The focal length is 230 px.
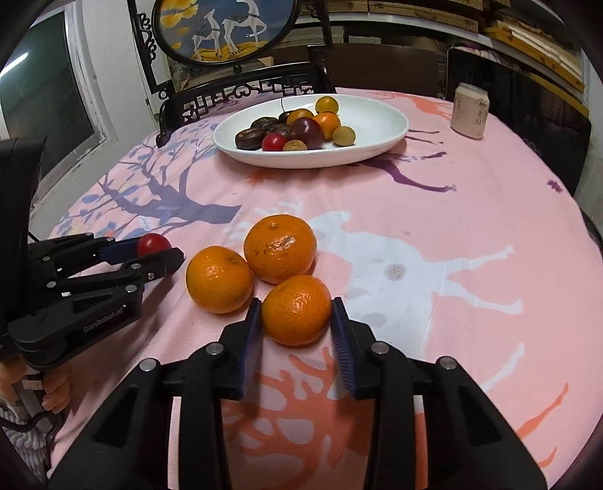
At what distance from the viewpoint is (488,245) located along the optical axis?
141 mm

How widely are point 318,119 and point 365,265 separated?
0.190 metres

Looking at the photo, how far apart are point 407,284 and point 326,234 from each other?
69 millimetres

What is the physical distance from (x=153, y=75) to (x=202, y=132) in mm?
224

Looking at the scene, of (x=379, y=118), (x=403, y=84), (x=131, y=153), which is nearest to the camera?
(x=379, y=118)

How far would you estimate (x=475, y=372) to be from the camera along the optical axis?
0.287 feet

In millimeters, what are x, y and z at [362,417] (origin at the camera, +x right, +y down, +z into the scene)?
(32, 85, 89)

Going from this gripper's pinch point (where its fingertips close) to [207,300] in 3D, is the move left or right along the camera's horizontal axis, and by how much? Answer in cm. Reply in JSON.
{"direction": "left", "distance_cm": 5.1}

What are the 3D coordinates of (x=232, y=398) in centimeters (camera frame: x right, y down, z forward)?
(-2.2, 5.1, 6.3)

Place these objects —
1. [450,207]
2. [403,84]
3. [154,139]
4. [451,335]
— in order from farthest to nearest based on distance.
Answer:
[403,84] → [154,139] → [450,207] → [451,335]

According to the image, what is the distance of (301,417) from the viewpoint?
0.305 ft

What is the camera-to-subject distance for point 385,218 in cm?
17.5

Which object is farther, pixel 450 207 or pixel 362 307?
pixel 450 207

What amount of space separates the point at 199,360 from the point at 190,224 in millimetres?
157

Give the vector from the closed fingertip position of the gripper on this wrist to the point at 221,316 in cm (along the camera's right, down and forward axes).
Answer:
(-5.0, 0.8, 0.7)

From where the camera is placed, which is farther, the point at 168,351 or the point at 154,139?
the point at 154,139

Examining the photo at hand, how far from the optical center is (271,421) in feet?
0.303

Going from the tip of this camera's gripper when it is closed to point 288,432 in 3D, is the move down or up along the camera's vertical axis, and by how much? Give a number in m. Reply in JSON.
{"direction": "down", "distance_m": 0.055}

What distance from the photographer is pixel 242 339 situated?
88 millimetres

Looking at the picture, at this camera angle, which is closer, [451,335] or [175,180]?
[451,335]

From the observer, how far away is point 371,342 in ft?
0.275

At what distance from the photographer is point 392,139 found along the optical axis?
198 millimetres

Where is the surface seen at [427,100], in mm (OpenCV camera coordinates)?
(316, -356, 419)

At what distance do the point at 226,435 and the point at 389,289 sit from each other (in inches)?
5.04

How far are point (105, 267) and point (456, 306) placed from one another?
0.986 ft

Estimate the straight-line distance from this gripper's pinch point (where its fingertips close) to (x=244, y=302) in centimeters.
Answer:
3.3

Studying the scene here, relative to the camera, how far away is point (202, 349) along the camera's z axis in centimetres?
7.6
